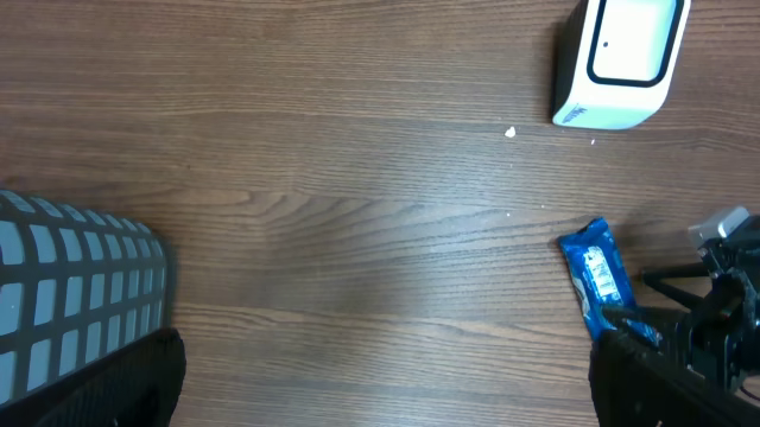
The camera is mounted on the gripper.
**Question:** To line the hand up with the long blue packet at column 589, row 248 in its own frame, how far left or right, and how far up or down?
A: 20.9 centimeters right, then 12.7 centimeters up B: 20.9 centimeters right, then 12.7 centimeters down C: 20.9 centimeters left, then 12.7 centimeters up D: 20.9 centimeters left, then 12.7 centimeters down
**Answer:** B

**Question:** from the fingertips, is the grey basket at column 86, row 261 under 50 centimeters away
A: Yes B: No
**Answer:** A

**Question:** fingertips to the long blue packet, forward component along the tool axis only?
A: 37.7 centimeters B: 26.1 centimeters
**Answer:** B

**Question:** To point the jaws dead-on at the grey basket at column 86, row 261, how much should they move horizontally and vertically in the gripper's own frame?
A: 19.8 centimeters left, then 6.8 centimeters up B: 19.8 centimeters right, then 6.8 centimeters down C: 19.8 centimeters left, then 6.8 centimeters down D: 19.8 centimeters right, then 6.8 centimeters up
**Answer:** C

